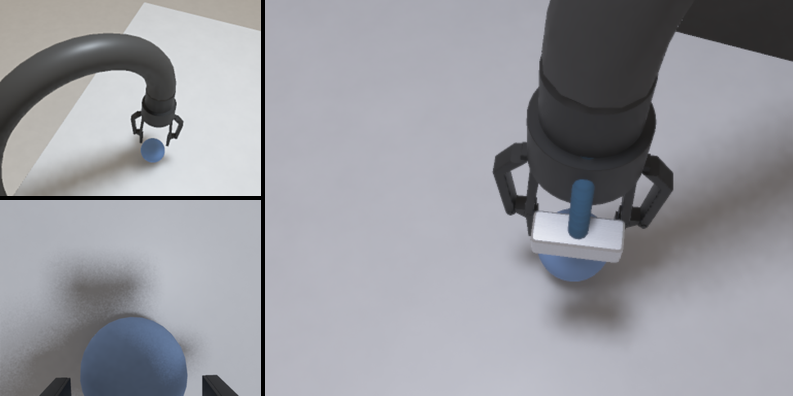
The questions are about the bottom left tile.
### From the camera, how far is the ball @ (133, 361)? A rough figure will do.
It's about 9 centimeters away.

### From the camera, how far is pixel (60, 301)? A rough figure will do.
It's about 15 centimeters away.

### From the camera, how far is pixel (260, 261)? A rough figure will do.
It's about 15 centimeters away.

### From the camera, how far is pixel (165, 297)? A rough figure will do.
It's about 15 centimeters away.

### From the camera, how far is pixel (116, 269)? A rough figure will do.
It's about 15 centimeters away.

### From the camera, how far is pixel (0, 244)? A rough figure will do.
It's about 15 centimeters away.

